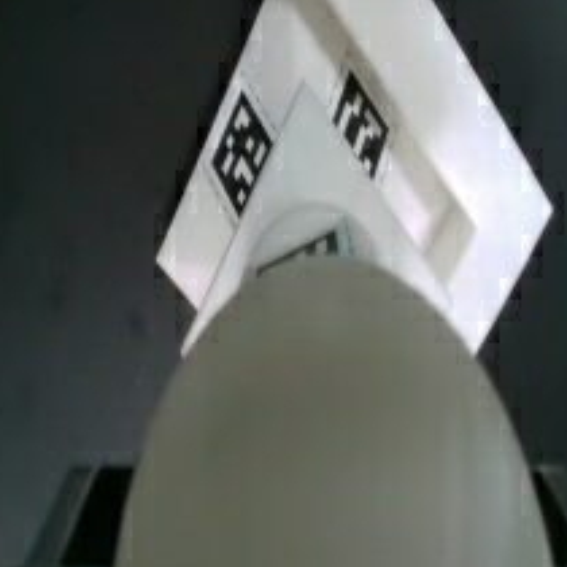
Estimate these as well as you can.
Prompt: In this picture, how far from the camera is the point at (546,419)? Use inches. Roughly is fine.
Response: 8 inches

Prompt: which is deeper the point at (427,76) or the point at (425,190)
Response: the point at (425,190)

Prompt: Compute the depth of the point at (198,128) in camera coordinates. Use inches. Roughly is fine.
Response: 7 inches

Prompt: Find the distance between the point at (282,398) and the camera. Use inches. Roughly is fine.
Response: 3 inches

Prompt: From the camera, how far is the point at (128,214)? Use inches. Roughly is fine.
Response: 7 inches

